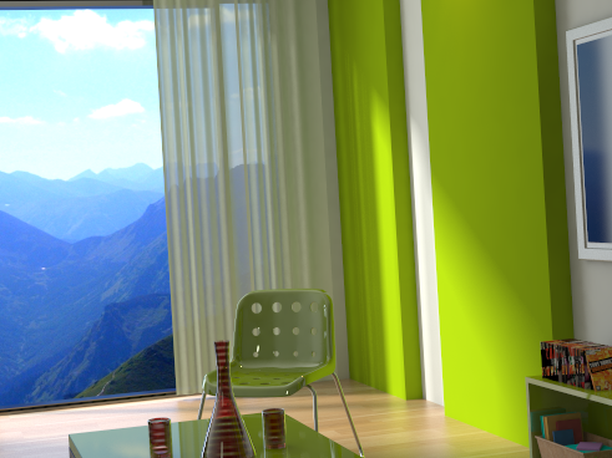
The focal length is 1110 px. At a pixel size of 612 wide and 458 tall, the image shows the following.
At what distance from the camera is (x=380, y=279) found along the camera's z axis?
6.45 meters

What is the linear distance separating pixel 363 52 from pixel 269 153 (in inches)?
32.9

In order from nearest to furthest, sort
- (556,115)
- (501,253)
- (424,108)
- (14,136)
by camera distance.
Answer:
(556,115)
(501,253)
(424,108)
(14,136)

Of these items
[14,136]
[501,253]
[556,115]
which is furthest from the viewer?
[14,136]

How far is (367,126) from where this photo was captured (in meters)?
6.50

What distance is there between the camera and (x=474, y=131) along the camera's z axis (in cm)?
522

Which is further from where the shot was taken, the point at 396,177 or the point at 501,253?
the point at 396,177

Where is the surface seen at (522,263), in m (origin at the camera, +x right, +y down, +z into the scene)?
(0.94, 0.15, 4.87)

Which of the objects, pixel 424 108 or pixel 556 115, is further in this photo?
pixel 424 108

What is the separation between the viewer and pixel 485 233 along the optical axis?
518cm

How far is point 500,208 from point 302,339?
108 cm

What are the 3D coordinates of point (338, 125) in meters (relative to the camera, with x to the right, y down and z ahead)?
(0.20, -0.65, 6.95)

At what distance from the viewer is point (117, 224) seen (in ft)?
41.5

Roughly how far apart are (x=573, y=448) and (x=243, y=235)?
9.45ft

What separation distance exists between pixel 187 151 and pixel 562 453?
3121 millimetres

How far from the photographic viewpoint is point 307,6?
6816mm

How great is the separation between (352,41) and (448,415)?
7.62ft

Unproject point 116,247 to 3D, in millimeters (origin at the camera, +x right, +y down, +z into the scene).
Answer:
(-2184, 208, 12655)

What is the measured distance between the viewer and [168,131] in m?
6.57

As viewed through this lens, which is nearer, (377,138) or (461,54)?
(461,54)

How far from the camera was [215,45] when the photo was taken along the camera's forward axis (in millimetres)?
6620

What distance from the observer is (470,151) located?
5270mm

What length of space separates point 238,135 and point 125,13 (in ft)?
21.2
